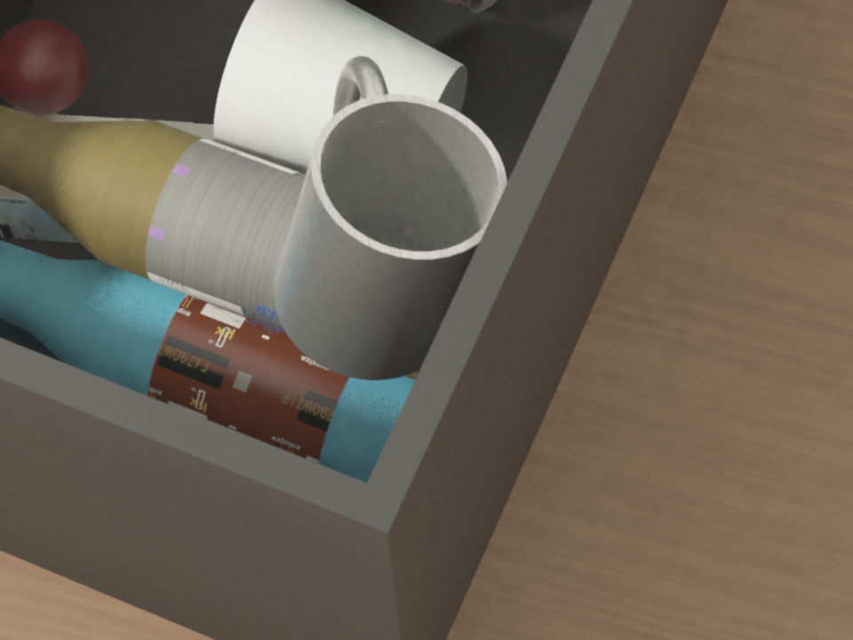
Operator: Depth estimate for the ball @ (42,67), please. (Unit: cm) Leave out the unit.
Robot: 98.9
Operator: Depth estimate for the mug @ (396,201), please. (Unit: cm) Leave out the unit.
Robot: 88.3
Operator: Depth estimate for the spot at pixel (244,413), please. (Unit: cm) Leave out the unit.
Robot: 94.2
Operator: Depth estimate for the spot at pixel (741,265), please. (Unit: cm) Leave out the unit.
Robot: 102.2
Operator: Depth estimate for the spot at pixel (825,31), please. (Unit: cm) Leave out the unit.
Robot: 106.9
Operator: Depth estimate for the spot at pixel (257,183), please. (Unit: cm) Leave out the unit.
Robot: 92.1
Operator: How far is the spot at pixel (799,625) from me, looking through this camera? (Unit: cm) Leave out the unit.
Robot: 95.6
